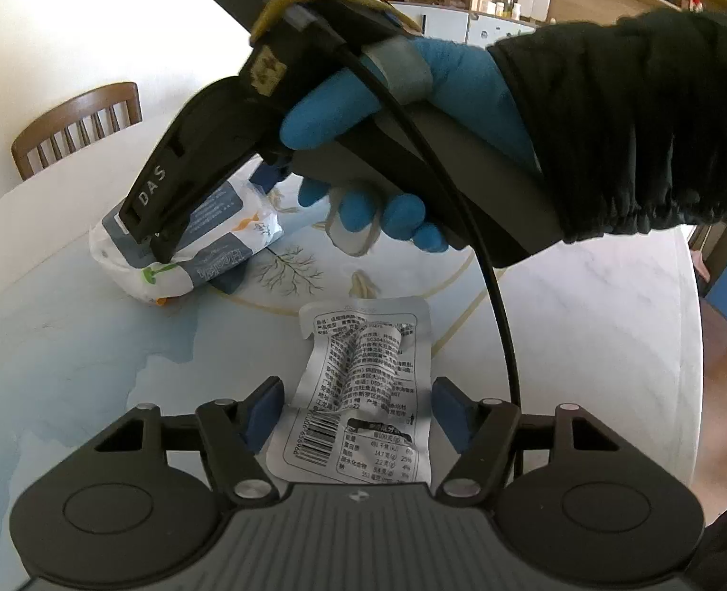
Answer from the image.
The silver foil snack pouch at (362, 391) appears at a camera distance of 0.161 meters.
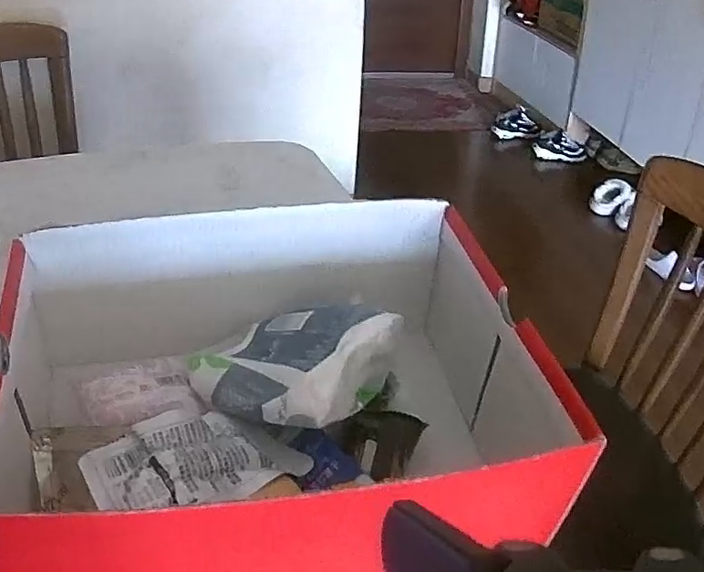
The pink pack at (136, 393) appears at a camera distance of 0.365 meters.
